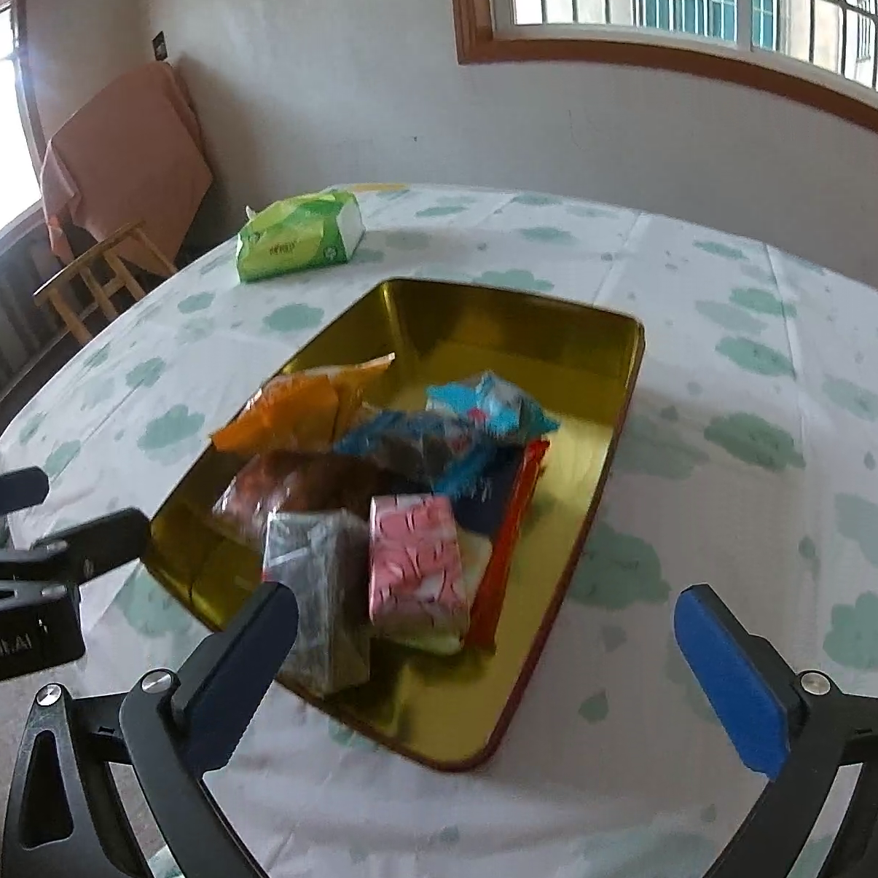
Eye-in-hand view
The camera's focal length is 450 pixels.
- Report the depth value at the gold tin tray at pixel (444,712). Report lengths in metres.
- About 0.156 m.
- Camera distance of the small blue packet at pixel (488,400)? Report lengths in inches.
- About 6.9 in.
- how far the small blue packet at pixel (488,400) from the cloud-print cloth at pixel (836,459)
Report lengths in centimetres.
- About 22.7 cm.
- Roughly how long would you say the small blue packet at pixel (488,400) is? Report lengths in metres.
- About 0.050 m.
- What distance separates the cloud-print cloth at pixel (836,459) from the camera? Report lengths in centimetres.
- About 21.9 cm.
